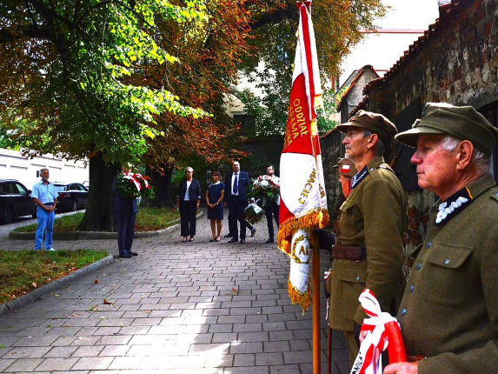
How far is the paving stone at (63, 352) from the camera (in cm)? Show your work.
Endpoints: (48, 352), (75, 352)
Actual span ~ 27.0 cm
Span in the image = 75 - 48 = 27 px
Focal length ~ 470 px
Distance = focal length * actual span / span in the image = 470 * 27.0 / 27 = 470.0 cm
